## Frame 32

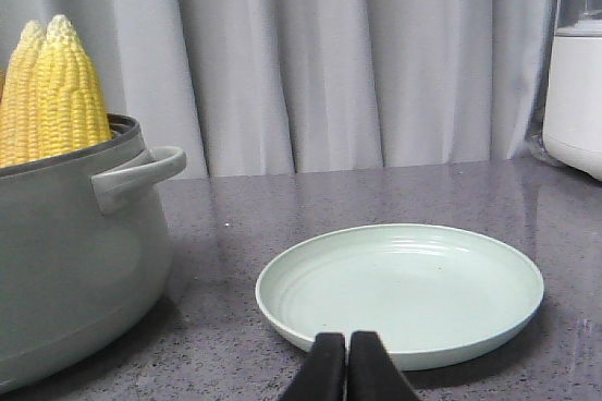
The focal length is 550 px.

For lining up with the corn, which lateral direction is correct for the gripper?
left

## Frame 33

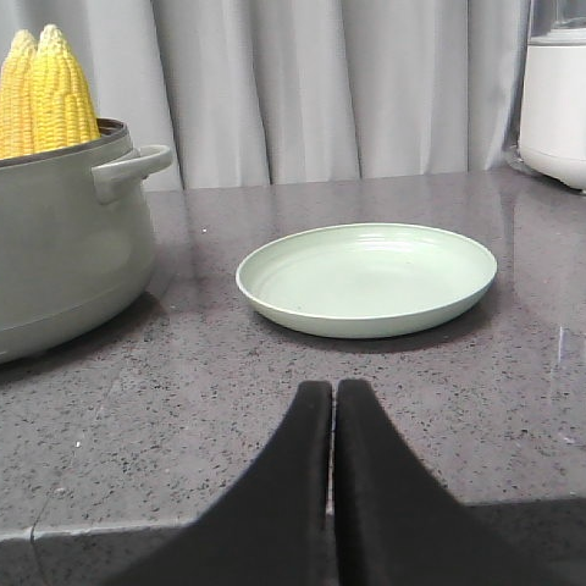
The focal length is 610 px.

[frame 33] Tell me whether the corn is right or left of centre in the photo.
left

